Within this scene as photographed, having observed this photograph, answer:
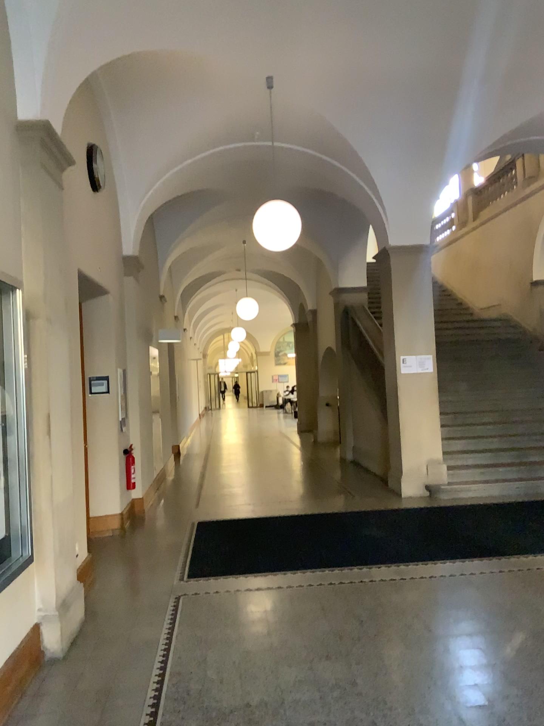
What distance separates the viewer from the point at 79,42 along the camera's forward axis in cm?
413

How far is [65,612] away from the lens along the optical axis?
3.85 meters

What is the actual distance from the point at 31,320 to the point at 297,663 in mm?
2480

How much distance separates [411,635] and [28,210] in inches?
137

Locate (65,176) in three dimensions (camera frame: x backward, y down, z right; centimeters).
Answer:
(-418, -124, -142)

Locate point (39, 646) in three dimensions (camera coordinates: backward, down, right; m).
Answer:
(-3.54, 1.71, -1.35)

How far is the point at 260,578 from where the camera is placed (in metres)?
4.82

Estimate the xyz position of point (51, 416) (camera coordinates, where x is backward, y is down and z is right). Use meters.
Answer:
(-3.73, 0.38, -1.36)

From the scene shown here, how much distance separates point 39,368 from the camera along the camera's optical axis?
354 cm

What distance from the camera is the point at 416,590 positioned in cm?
443

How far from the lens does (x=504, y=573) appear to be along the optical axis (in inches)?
185

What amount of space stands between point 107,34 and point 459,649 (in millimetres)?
4643

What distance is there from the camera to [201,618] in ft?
13.3

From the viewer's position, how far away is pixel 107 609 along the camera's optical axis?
4.30m

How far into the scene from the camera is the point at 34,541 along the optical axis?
3301 mm

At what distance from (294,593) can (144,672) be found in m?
1.43
